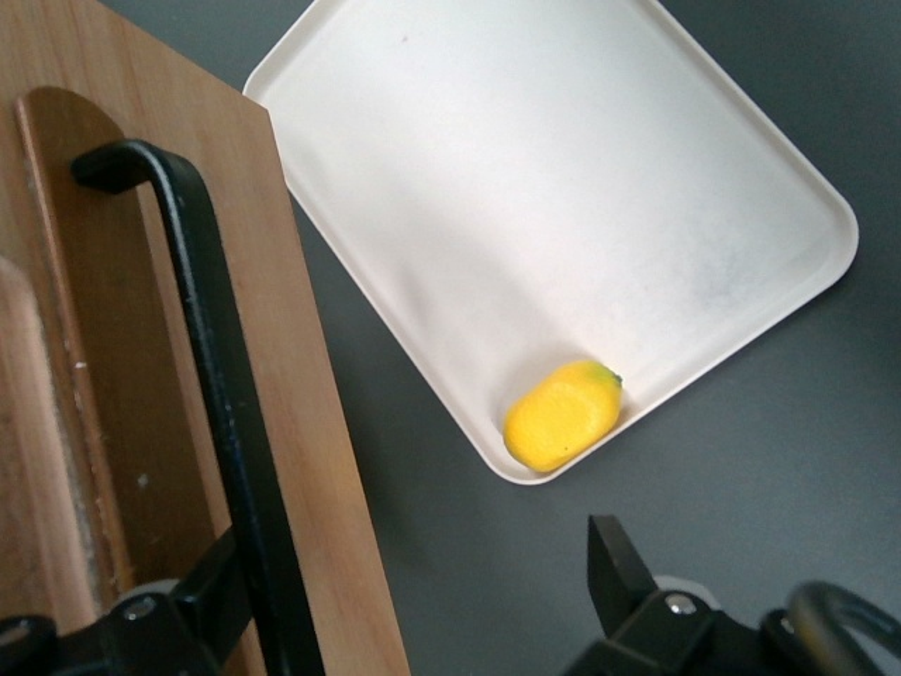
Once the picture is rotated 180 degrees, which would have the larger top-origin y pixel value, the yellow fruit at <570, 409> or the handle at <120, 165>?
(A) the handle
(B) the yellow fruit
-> (A) the handle
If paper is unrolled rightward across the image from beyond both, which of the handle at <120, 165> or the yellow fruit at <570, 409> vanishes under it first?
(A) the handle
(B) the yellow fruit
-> (A) the handle
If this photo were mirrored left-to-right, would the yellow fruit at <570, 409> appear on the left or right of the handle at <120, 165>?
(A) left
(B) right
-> (A) left
